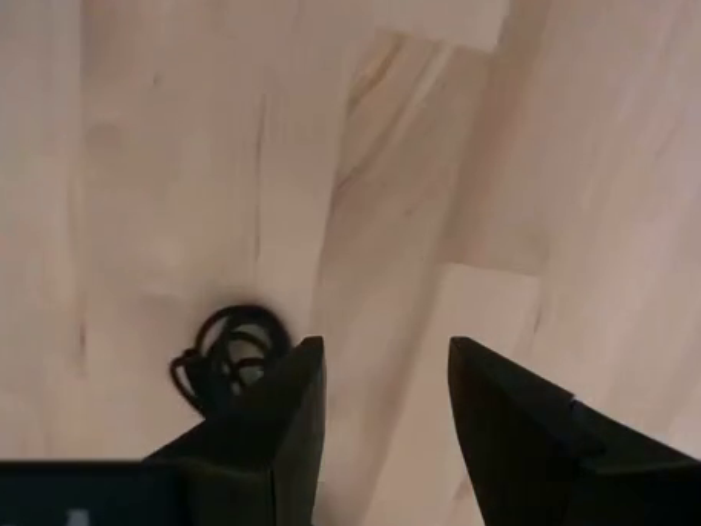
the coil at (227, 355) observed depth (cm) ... 20.4
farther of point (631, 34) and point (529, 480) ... point (631, 34)
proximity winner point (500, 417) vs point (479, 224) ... point (500, 417)
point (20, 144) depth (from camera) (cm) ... 17.6
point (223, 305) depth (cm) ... 20.4
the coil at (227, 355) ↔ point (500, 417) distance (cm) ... 14.6
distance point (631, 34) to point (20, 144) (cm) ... 21.8
